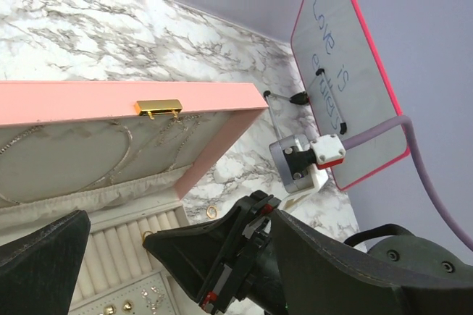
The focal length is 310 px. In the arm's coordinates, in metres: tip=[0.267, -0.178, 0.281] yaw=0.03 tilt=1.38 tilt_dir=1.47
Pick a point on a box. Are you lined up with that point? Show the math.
Box: pixel (49, 148)
Going straight down, the gripper lands at: (53, 285)
Gap right in the image ≈ -0.054 m
Gap up in the image ≈ 0.059 m
Image right, in the arm's axes = (cos(yaw), sin(yaw)) = (cos(0.03), sin(0.03)) = (1.000, 0.030)
Image up, in the arm's axes = (-sin(yaw), cos(yaw)) = (-0.030, 1.000)
Move = gap right · image right + gap up · image up = -0.054 · (1.000, 0.030) + 0.059 · (-0.030, 1.000) = (-0.056, 0.057) m
Goal = tip + move = (0.267, -0.178) + (-0.056, 0.057) = (0.211, -0.121) m
Distance to move = √((-0.056)² + 0.057²) = 0.080 m
Lined up (within 0.02 m)? 0.080 ≥ 0.02, so no
